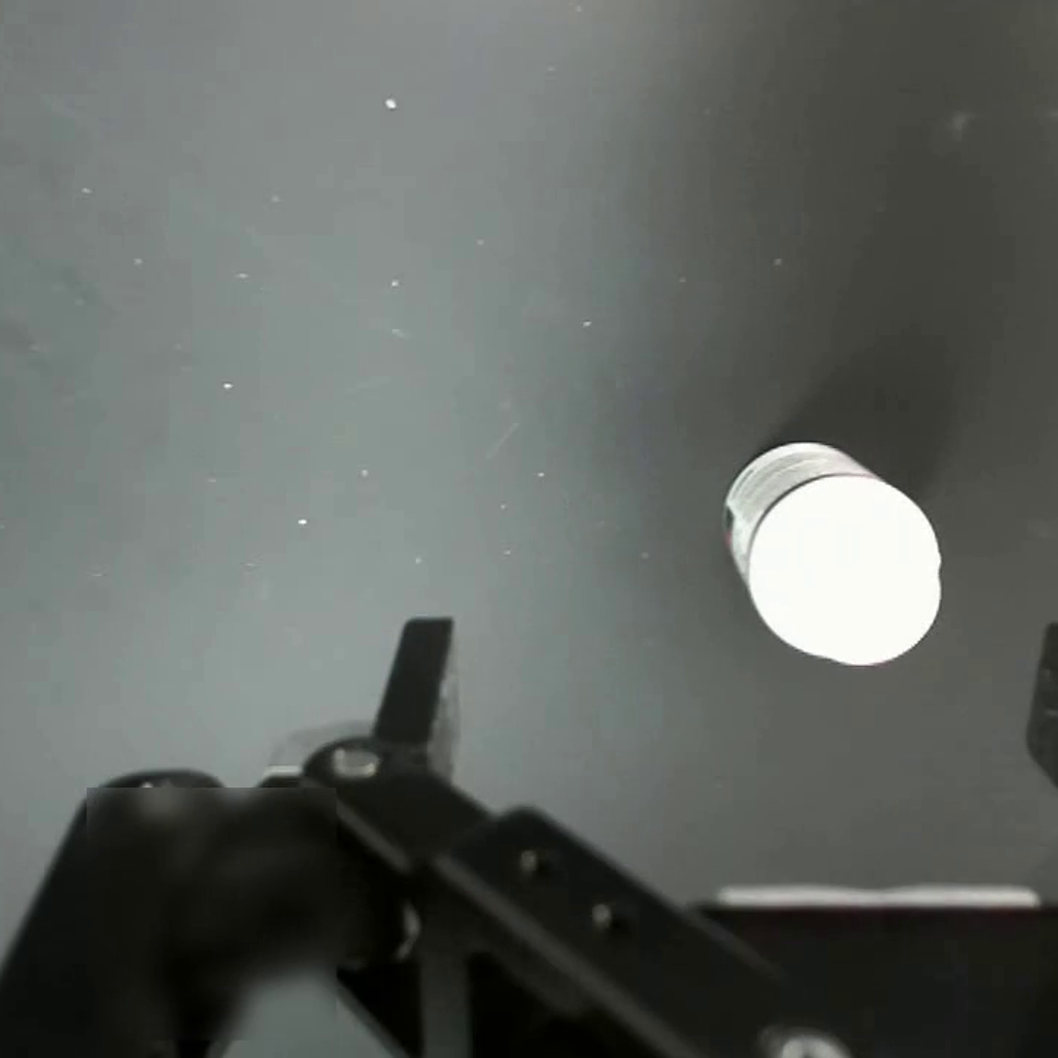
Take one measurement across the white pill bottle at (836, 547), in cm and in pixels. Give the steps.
Real span ≈ 5.6 cm
Opposite edges: (776, 637), (882, 480)
Span in pixels = √((882 − 776)² + (637 − 480)²) = 189 px
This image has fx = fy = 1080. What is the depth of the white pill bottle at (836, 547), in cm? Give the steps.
Distance from the camera = focal length × real span / span in pixels = 1080 × 5.6 / 189 = 32.0 cm
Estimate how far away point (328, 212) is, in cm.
37.4
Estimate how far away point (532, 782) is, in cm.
42.8
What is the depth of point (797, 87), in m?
0.362
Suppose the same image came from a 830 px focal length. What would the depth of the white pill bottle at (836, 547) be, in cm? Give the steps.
Distance from the camera = focal length × real span / span in pixels = 830 × 5.6 / 189 = 24.6 cm
